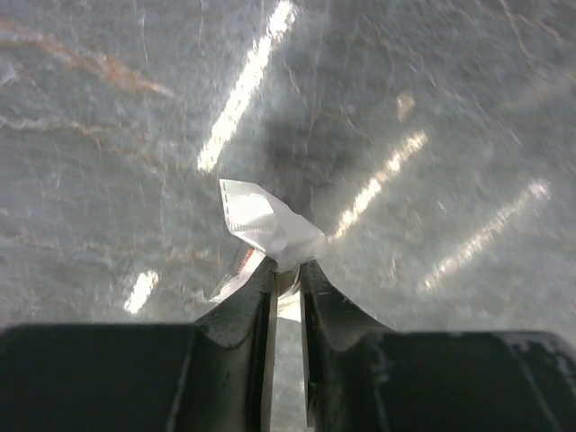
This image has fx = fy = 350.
The spot at (451, 208) has a depth from the camera of 15.8 cm.
The camera is separated from the spot at (5, 275) by 21.3 cm.
The distance between the lens and the spot at (314, 265) is 12.8 cm.
Judging by eye, the spot at (249, 50) is 13.1 cm from the camera.
The spot at (194, 135) is at a depth of 15.1 cm.
The distance from the camera to the spot at (292, 227) is 12.7 cm.
Judging by eye, the spot at (210, 140) is 15.2 cm from the camera.
The spot at (451, 208) and the spot at (194, 135) sit about 11.8 cm from each other.
